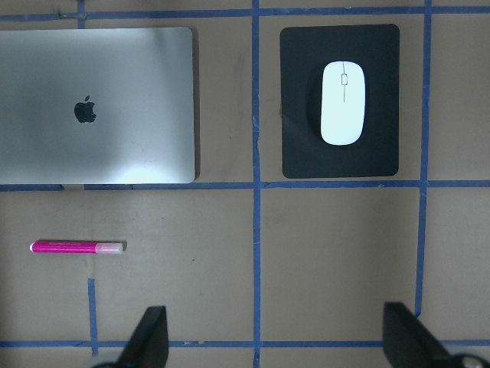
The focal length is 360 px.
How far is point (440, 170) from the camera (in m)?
0.51
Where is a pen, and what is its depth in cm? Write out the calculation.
Position in the image: (76, 248)
Endpoints: (30, 246), (122, 248)
Size in pixels = √((122 - 30)² + (248 - 246)²) = 92 px
True size ≈ 13.4 cm
Depth = focal length · true size / size in pixels = 360 · 13.4 / 92 = 52.4 cm
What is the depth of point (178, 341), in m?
0.54
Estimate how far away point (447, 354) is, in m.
0.11
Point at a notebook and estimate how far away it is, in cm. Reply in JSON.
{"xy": [138, 106], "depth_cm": 50.0}
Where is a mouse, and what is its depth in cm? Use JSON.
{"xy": [344, 102], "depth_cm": 48.0}
